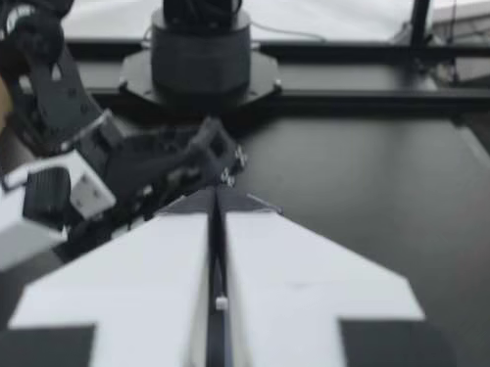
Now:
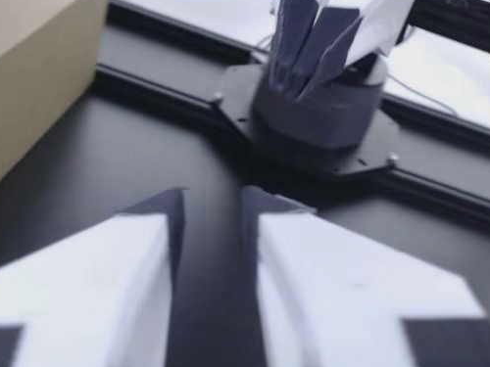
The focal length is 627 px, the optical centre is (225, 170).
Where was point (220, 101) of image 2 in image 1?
[126, 84]
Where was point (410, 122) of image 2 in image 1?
[288, 56]
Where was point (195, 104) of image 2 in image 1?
[106, 93]
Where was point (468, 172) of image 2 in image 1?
[345, 78]
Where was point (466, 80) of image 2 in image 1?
[327, 11]
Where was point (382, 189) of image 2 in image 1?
[278, 110]
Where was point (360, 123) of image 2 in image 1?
[242, 63]
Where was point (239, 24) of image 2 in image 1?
[124, 25]
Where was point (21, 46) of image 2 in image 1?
out of view
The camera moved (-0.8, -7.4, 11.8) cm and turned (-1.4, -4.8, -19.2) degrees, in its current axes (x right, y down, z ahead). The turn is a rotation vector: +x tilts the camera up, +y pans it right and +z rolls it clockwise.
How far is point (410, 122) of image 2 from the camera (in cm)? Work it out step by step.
Match in image 1: (288, 56)
Lens distortion: small
With the camera's turn undone = (288, 56) rotated by (1.4, 4.8, 19.2) degrees = (378, 75)
Shift in y = 75 - 122 = -47 px
Pixels from centre = 75 - 170 = -95 px
Depth = (focal length · move down - pixels from centre · move ahead) / shift = (627 · (-7.4) - (-95) · 11.8) / (-47) = (-4639.8 - (-1121)) / (-47) = -3518.8 / (-47) = 74.9 cm
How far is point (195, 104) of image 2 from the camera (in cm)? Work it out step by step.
Match in image 1: (106, 93)
Lens distortion: small
With the camera's turn undone = (106, 93) rotated by (1.4, 4.8, 19.2) degrees = (192, 53)
Shift in y = 53 - 104 = -51 px
Pixels from centre = 53 - 170 = -117 px
Depth = (focal length · move down - pixels from centre · move ahead) / shift = (627 · (-7.4) - (-117) · 11.8) / (-51) = (-4639.8 - (-1380.6)) / (-51) = -3259.2 / (-51) = 63.9 cm
